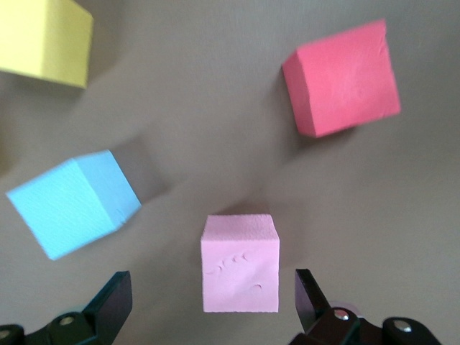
Question: Looking at the image, is the pale pink block at (241, 264) situated on the gripper's left or right?
Answer: Right

Question: Along the approach axis only, how far from the fingertips to the pale pink block at (241, 264)?
Answer: 1.7 in

